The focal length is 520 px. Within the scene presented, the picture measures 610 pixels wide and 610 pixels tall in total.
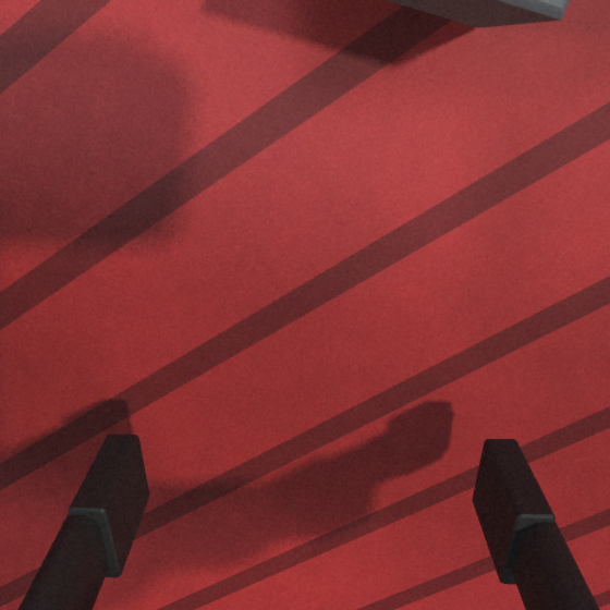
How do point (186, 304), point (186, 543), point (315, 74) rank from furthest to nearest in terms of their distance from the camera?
point (186, 543), point (186, 304), point (315, 74)

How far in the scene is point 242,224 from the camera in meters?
0.13

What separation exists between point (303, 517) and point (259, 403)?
0.05 m

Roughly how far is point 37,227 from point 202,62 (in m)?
0.06

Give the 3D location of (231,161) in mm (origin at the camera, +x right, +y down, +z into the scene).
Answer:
(-17, -33, 119)

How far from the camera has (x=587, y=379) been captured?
0.480ft

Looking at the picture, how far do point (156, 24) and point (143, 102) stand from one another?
1.6 cm

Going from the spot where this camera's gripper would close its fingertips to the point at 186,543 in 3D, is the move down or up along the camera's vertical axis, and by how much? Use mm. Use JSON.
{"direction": "down", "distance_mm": 39}

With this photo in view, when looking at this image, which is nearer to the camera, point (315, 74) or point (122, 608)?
point (315, 74)

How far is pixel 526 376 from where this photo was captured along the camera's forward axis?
146 mm

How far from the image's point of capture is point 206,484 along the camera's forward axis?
0.538 feet

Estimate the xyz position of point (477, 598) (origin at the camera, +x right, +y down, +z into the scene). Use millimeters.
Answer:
(63, 108, 190)

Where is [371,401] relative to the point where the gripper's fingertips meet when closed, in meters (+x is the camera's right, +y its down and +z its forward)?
(0.018, -0.014, 0.018)

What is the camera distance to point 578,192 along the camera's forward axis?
0.401ft

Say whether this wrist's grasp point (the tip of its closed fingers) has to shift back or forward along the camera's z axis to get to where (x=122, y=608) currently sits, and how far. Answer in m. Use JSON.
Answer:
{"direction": "forward", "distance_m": 0.060}

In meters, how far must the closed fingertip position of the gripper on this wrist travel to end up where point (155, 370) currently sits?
0.05

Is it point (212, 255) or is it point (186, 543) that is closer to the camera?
point (212, 255)

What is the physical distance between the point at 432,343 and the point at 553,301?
0.108 ft

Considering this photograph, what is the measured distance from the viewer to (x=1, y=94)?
0.11 meters

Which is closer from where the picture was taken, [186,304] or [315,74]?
[315,74]

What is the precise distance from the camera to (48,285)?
0.13 metres

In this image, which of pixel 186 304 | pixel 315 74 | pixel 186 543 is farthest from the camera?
pixel 186 543

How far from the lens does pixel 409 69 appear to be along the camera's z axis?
110 millimetres

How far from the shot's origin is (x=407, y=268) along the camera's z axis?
131 mm

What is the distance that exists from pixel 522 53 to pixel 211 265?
84mm

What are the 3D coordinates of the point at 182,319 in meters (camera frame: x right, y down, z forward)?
(-0.033, 0.004, 0.137)

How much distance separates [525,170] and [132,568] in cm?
17.8
